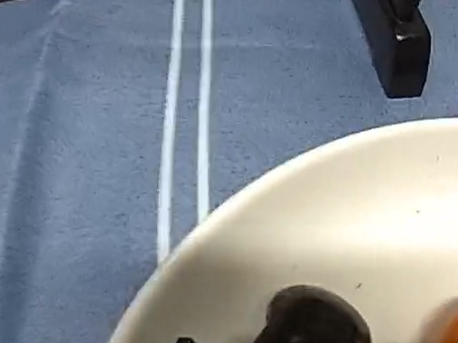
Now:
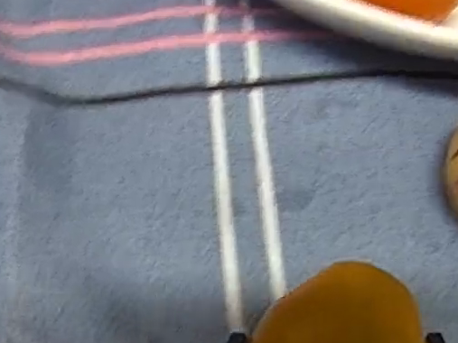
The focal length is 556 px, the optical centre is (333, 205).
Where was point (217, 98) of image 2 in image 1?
out of view
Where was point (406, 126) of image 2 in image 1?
out of view
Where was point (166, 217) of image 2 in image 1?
out of view
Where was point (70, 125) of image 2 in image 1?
out of view
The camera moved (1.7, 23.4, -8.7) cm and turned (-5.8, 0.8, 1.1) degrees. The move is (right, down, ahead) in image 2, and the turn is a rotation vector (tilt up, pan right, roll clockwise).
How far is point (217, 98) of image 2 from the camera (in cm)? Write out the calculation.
Match in image 1: out of view, so can't triangulate
Depth by eye ~ 17.9 cm
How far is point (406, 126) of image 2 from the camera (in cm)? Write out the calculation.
Match in image 1: out of view, so can't triangulate
Depth by eye ~ 18.6 cm
